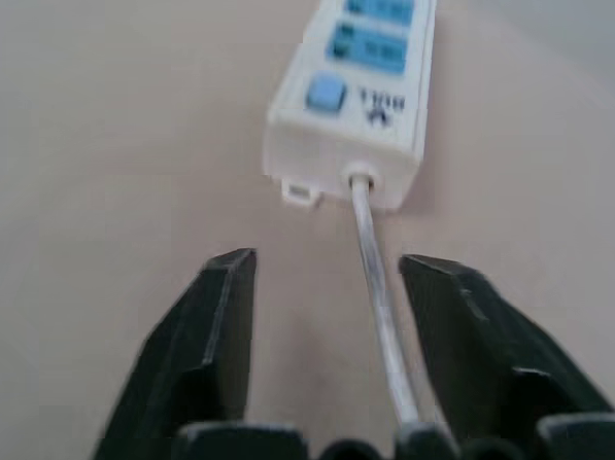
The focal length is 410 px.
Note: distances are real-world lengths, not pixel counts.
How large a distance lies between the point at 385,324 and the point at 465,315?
5.5 cm

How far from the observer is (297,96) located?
0.508ft

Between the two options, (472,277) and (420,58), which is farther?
(420,58)

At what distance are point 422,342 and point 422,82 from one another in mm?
127

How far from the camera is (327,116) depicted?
15.0cm

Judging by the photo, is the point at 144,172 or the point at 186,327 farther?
the point at 144,172

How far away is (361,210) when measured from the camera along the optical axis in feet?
0.504

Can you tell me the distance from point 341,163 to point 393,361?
2.87 inches

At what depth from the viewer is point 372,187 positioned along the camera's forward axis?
161 mm

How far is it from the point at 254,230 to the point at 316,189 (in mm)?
31

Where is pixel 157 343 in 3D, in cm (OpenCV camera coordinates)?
(-2.4, 1.8, 6.5)

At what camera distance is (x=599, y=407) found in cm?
6.3

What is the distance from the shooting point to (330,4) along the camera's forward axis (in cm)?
19.2

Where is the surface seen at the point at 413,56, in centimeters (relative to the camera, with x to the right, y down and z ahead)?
(4.8, -7.9, 18.4)

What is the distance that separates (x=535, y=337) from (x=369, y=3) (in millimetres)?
179

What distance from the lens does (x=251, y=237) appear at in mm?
168

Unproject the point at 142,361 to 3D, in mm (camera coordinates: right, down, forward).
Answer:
(-26, 21, 63)

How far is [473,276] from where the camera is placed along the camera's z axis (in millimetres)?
82

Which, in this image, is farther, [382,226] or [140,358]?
[382,226]

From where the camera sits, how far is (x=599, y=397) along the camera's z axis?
2.52 inches
